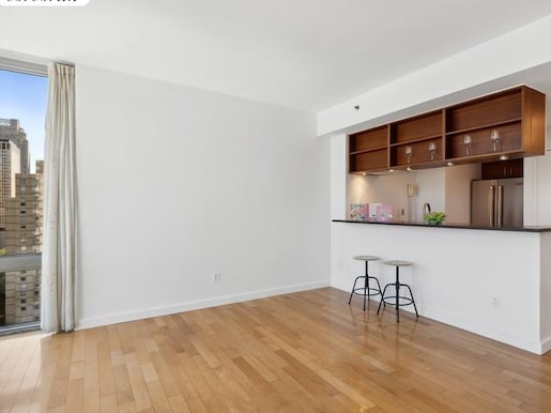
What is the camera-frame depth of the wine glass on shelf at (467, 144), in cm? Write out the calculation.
Edges: (467, 134), (467, 155)
Actual size across the view ≈ 24.0 cm
Size in pixels = 155 − 134 = 21 px
Focal length ≈ 340 px
Distance from the camera = focal length × actual size / size in pixels = 340 × 24.0 / 21 = 388.6 cm
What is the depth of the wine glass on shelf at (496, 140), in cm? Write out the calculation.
Edges: (494, 129), (494, 151)
Actual size across the view ≈ 23.6 cm
Size in pixels = 151 − 129 = 22 px
Distance from the camera = focal length × actual size / size in pixels = 340 × 23.6 / 22 = 364.7 cm
